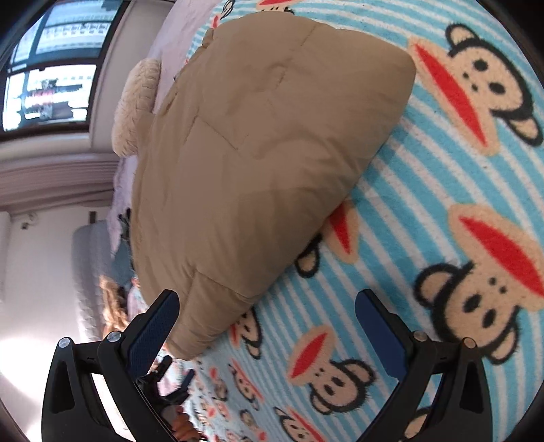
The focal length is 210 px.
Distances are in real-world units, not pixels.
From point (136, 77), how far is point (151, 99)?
101 mm

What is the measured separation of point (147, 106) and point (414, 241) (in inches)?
27.07

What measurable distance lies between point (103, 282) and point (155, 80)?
1111 millimetres

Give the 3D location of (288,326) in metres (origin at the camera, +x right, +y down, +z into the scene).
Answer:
(0.018, 0.077, 0.159)

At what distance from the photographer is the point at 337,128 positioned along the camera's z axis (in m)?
0.085

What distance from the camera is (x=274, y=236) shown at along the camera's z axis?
0.117 metres

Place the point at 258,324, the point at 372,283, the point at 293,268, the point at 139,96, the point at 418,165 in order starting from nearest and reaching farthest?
the point at 418,165 < the point at 372,283 < the point at 293,268 < the point at 258,324 < the point at 139,96

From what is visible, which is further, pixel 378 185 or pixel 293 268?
pixel 293 268

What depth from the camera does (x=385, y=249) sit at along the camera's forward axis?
0.099 meters

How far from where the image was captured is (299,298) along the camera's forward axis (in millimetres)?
150

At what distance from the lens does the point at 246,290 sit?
14.2 centimetres

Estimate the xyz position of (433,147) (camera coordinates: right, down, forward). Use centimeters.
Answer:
(8.3, -4.2, 7.3)

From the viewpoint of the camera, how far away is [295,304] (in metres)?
0.152

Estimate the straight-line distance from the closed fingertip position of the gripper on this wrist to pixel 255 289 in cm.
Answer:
1.6

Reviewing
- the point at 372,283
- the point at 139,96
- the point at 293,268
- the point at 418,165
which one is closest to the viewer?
the point at 418,165

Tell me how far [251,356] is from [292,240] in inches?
6.45

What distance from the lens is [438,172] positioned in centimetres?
7.3

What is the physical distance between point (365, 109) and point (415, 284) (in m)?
0.089

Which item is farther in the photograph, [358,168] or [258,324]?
[258,324]

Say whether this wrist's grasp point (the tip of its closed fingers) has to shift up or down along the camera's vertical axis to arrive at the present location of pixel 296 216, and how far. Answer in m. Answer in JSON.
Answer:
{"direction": "up", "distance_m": 0.045}

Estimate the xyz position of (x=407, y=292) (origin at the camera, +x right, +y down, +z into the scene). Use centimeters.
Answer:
(7.4, 3.2, 8.9)

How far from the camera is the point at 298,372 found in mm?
151

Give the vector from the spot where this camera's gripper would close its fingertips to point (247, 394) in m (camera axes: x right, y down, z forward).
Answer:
(-0.028, 0.186, 0.095)

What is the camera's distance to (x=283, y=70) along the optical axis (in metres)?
0.097

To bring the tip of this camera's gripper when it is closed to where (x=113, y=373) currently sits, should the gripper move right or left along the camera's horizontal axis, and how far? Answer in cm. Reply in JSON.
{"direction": "left", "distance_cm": 4.9}

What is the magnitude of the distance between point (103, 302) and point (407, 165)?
1.635 meters

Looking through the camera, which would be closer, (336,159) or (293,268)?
(336,159)
